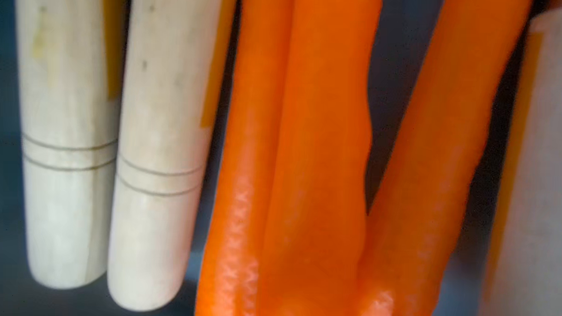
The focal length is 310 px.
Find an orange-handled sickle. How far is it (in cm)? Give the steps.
Position in the image: (435, 136)
Endpoints: (402, 122), (483, 147)
Span in pixels = sqrt((483 - 402)^2 + (147 - 122)^2) = 85 px
Physical span ≈ 2.1 cm
Distance = focal length * physical span / span in pixels = 310 * 2.1 / 85 = 7.7 cm
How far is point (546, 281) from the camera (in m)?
0.075
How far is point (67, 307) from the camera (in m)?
0.115
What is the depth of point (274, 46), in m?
0.077
